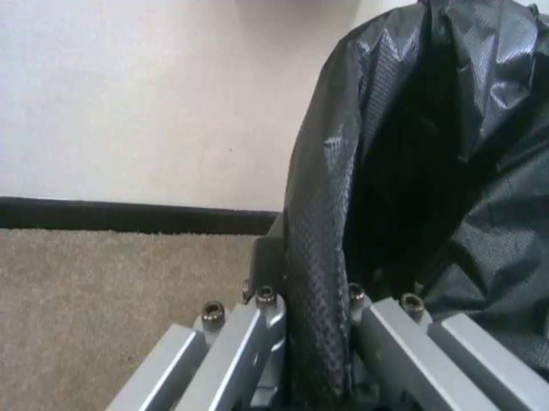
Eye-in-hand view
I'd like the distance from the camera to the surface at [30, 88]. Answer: about 0.393 meters
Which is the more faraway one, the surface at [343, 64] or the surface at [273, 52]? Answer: the surface at [273, 52]
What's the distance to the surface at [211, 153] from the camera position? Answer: about 0.514 meters
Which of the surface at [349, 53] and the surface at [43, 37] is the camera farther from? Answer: the surface at [43, 37]
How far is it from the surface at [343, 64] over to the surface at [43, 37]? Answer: about 0.430 meters
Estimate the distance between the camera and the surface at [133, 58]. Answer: about 0.400 meters
